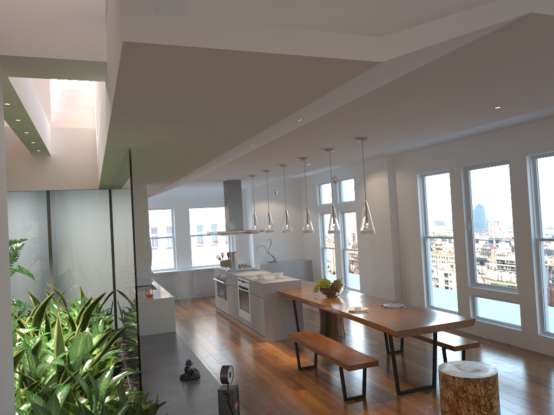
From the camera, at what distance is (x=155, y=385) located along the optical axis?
411 centimetres

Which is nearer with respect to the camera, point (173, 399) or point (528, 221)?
point (173, 399)

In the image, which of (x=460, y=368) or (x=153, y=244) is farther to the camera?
(x=153, y=244)

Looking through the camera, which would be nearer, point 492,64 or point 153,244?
point 492,64

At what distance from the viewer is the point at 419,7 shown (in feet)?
6.34

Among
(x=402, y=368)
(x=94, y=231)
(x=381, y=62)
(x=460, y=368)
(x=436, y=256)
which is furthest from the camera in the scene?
(x=436, y=256)

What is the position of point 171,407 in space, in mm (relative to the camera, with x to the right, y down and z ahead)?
(-787, 1495, 3587)

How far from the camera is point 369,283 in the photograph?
9.09m

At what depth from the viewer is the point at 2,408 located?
7.44 feet

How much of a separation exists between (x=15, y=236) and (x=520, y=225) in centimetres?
631

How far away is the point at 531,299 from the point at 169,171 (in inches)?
176

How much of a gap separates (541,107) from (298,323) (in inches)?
173

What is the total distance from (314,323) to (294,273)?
134 inches

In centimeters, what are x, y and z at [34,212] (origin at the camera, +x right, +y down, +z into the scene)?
(-315, 7, 622)

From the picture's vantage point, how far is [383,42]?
67.2 inches

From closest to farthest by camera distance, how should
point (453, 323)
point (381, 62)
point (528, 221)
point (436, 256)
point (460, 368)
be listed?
point (381, 62) < point (460, 368) < point (453, 323) < point (528, 221) < point (436, 256)

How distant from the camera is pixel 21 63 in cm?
239

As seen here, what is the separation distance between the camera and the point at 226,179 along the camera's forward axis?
879 centimetres

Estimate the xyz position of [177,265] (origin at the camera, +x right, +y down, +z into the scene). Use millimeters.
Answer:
(-2336, 1361, 11226)

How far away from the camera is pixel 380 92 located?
3.15m

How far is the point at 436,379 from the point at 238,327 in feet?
12.7

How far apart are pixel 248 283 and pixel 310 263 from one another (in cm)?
412

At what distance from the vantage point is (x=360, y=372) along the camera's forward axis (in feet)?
17.3
